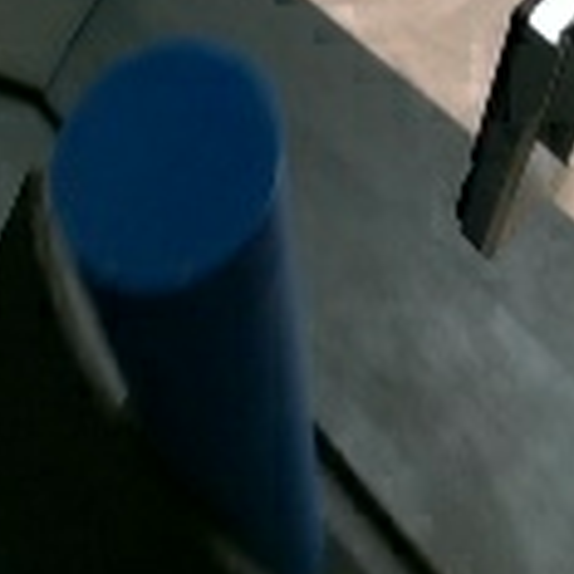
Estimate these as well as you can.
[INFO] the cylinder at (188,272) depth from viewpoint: 4.7 inches
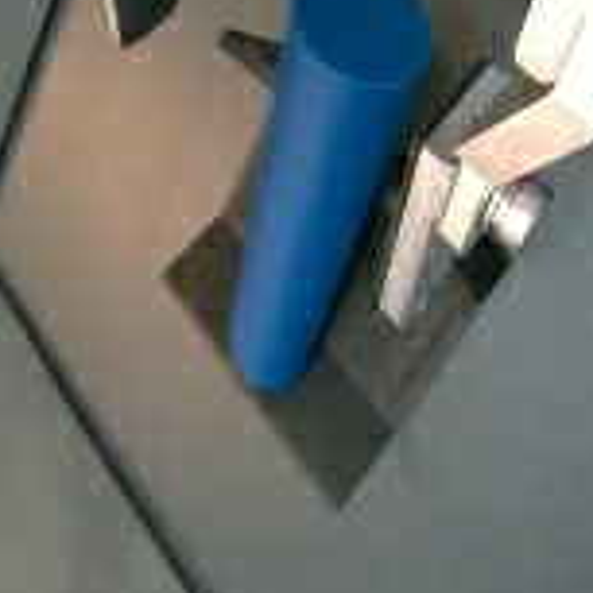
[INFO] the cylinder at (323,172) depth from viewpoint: 7.1 inches
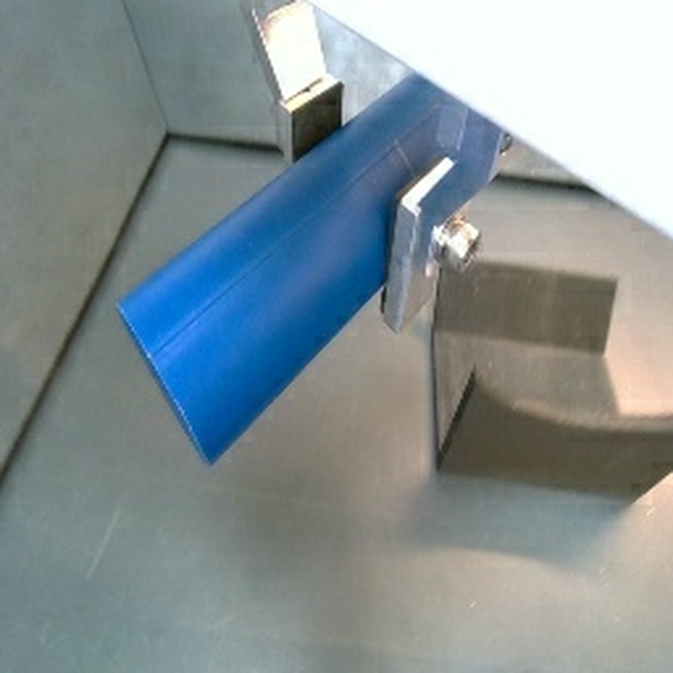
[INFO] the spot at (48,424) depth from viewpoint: 10.0 inches
